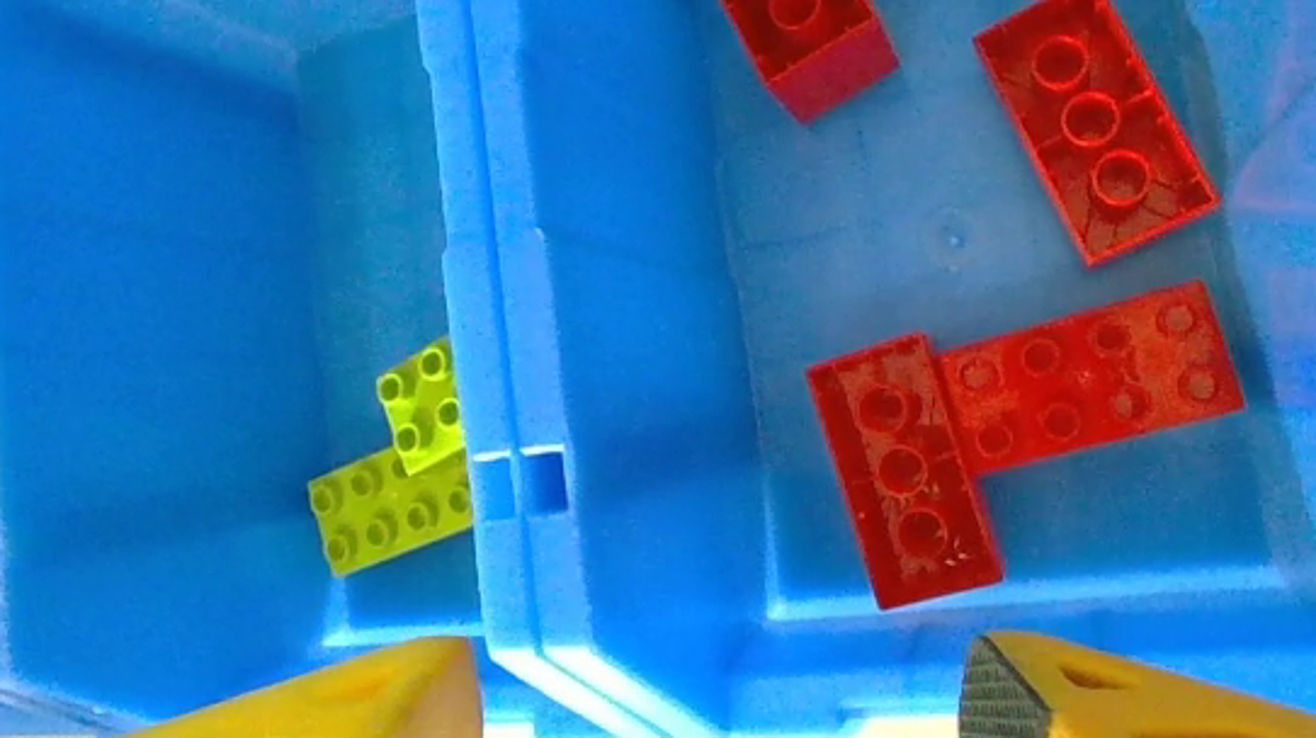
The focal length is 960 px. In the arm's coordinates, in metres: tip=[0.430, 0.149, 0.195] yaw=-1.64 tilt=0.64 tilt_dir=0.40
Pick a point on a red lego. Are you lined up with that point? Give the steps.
Red lego: at (807, 23)
Spot straight below the gripper: (917, 526)
Error right in the picture ≈ -0.020 m
Error up in the picture ≈ 0.124 m
Picture right, in the arm's axes = (cos(yaw), sin(yaw)) = (cos(-1.64), sin(-1.64)) = (-0.069, -0.998)
Picture up, in the arm's axes = (-sin(yaw), cos(yaw)) = (0.998, -0.069)
Move = error right · picture right + error up · picture up = -0.020 · (-0.069, -0.998) + 0.124 · (0.998, -0.069) = (0.125, 0.011) m
New position = tip + move = (0.430, 0.149) + (0.125, 0.011) = (0.555, 0.160) m
Length of the move = √(0.125² + 0.011²) = 0.125 m
Lined up (within 0.02 m)? 0.125 ≥ 0.02, so no
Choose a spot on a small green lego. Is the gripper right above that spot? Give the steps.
Small green lego: at (418, 392)
Spot straight below the gripper: (917, 526)
Error right in the picture ≈ -0.139 m
Error up in the picture ≈ 0.036 m
Picture right, in the arm's axes = (cos(yaw), sin(yaw)) = (cos(-1.64), sin(-1.64)) = (-0.069, -0.998)
Picture up, in the arm's axes = (-sin(yaw), cos(yaw)) = (0.998, -0.069)
Move = error right · picture right + error up · picture up = -0.139 · (-0.069, -0.998) + 0.036 · (0.998, -0.069) = (0.046, 0.136) m
New position = tip + move = (0.430, 0.149) + (0.046, 0.136) = (0.476, 0.285) m
Length of the move = √(0.046² + 0.136²) = 0.144 m
Lined up (within 0.02 m)? 0.144 ≥ 0.02, so no
